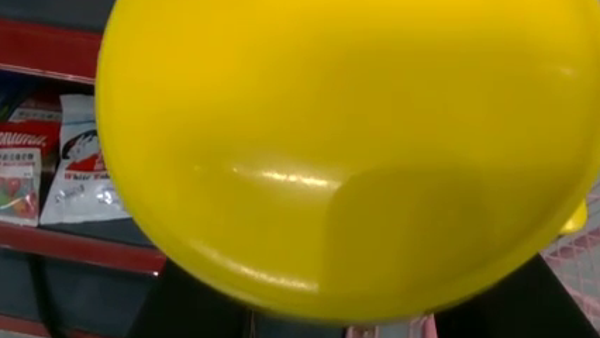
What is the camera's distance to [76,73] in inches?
13.79

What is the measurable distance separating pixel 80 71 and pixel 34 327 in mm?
884

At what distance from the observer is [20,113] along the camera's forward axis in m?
0.802

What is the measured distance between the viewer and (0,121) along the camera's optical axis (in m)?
0.781

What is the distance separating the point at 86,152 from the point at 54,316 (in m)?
0.497

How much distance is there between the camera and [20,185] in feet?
2.312

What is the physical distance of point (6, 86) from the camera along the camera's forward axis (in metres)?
0.802

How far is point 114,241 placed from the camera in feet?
2.276

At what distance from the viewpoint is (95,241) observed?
69.4cm

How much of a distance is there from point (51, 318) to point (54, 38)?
0.866 m

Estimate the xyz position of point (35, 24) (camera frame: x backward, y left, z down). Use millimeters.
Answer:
(-341, 200, -109)

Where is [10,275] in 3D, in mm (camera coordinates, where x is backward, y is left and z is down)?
(-1051, 653, 240)

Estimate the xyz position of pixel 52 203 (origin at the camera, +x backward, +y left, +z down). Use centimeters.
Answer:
(-70.0, 37.4, 5.2)

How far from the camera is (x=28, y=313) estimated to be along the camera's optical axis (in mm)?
1013

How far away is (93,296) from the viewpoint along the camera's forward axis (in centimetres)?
103.8
